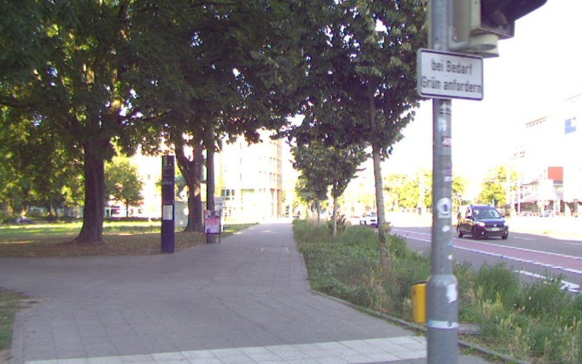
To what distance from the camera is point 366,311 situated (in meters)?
8.57

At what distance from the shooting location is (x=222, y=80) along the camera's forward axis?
15865mm

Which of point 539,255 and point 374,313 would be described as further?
point 539,255

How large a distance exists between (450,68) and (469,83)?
136 millimetres

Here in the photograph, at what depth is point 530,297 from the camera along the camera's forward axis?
29.2 ft

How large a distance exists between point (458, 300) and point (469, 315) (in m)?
0.49

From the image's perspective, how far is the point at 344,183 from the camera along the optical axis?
1013 inches

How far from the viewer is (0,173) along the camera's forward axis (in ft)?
91.5

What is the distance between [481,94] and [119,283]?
351 inches

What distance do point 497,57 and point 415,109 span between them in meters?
9.07

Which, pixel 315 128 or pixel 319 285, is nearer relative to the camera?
pixel 319 285

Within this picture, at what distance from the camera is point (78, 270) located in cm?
1256

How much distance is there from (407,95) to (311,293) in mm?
3825

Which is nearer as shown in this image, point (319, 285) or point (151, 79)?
point (319, 285)

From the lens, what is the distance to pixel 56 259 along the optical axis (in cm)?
1508

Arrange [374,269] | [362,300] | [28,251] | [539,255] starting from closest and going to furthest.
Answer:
[362,300] < [374,269] < [28,251] < [539,255]

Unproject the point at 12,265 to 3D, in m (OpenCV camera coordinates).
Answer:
(-6.05, 1.75, 13.42)

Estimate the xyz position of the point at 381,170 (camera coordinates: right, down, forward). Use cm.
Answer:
(171, -20, 1188)

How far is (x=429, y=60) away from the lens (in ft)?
10.0

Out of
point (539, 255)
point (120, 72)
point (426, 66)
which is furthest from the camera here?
point (539, 255)

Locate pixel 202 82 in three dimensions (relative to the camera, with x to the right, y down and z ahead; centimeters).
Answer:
(-228, -248, 1625)

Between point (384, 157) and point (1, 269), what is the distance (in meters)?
8.00

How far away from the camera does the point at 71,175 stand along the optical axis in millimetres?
28377
